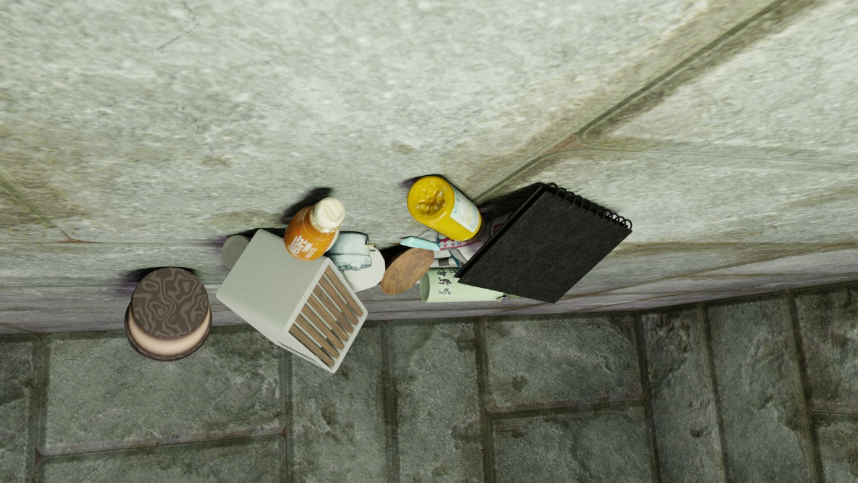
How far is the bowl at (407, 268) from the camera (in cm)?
107.8
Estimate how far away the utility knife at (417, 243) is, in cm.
103.2
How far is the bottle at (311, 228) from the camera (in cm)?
74.1
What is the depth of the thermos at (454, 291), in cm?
138.2
